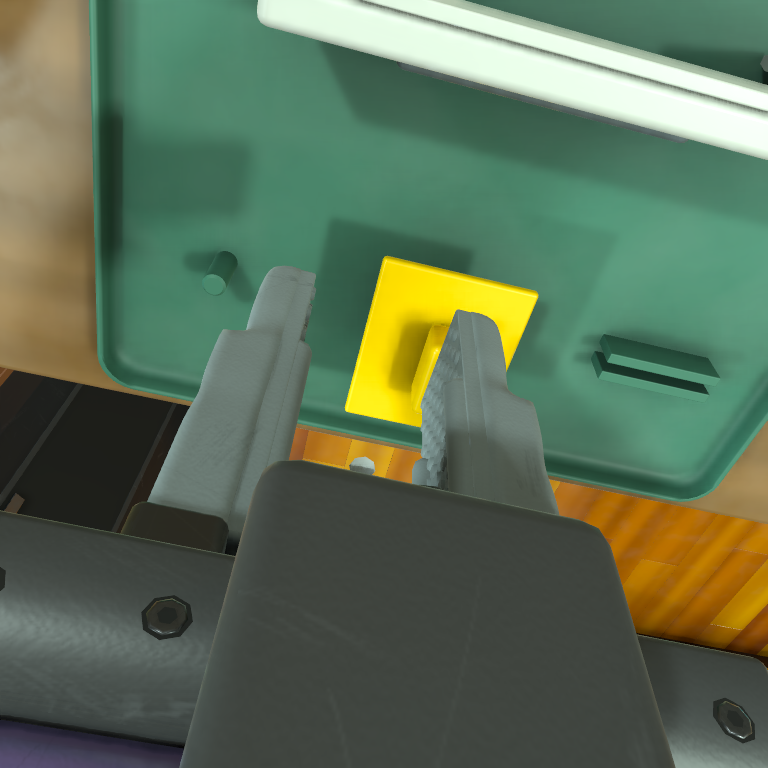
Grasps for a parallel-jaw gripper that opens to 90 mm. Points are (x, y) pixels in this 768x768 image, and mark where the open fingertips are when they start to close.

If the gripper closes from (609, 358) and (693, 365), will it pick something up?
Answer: No

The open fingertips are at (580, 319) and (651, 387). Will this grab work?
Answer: No

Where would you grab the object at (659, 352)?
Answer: [[632, 394], [671, 327]]

